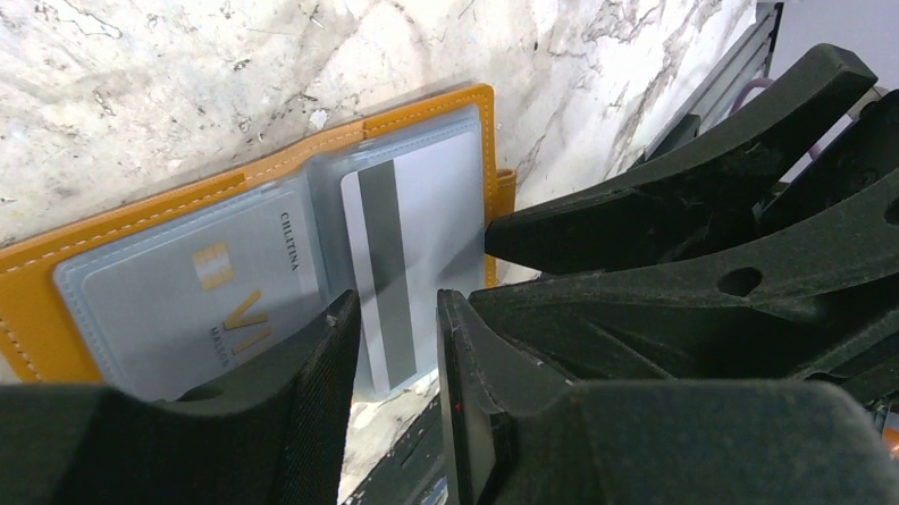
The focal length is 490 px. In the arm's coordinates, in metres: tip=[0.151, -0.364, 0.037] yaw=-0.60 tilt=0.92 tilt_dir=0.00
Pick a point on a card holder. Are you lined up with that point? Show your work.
Card holder: at (55, 289)
Going straight down, the gripper lands at: (369, 285)
Error right in the picture ≈ -0.077 m
Error up in the picture ≈ 0.026 m
Picture right, in the arm's axes = (cos(yaw), sin(yaw)) = (cos(-0.60), sin(-0.60)) = (0.825, -0.565)
Picture up, in the arm's axes = (-sin(yaw), cos(yaw)) = (0.565, 0.825)
Move = error right * picture right + error up * picture up = -0.077 * (0.825, -0.565) + 0.026 * (0.565, 0.825) = (-0.049, 0.065) m
New position = tip + move = (0.151, -0.364) + (-0.049, 0.065) = (0.102, -0.299) m
Distance to move = sqrt((-0.049)^2 + 0.065^2) = 0.081 m
Lined up (within 0.02 m)? 0.081 >= 0.02, so no
